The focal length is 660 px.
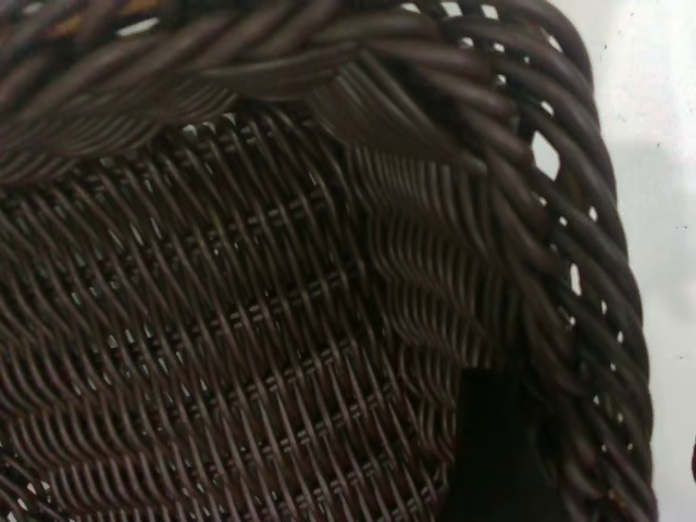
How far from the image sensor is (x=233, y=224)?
0.206 meters

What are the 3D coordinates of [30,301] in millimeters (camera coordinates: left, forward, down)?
(105, 217, 11)

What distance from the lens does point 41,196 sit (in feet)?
0.665

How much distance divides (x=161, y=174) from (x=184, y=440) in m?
0.093

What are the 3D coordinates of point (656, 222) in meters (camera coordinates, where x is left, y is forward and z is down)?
(-0.092, 0.205, -0.014)

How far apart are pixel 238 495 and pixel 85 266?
9.5 centimetres

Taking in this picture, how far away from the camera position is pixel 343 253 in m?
0.210

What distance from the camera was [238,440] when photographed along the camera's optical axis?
0.231 metres

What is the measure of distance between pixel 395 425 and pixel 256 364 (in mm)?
52

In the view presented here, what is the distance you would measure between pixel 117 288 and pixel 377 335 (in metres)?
0.085

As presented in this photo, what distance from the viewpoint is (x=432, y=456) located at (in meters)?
0.234

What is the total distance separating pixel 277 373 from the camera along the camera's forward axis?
0.223 meters

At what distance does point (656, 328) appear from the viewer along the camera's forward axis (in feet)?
0.722

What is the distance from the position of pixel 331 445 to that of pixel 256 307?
0.057 metres

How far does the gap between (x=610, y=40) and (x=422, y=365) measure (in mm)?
109

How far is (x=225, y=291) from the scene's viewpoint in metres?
0.213

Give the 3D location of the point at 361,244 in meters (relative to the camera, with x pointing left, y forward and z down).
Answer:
(-0.002, 0.208, -0.008)

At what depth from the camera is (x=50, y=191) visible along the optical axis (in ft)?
0.663
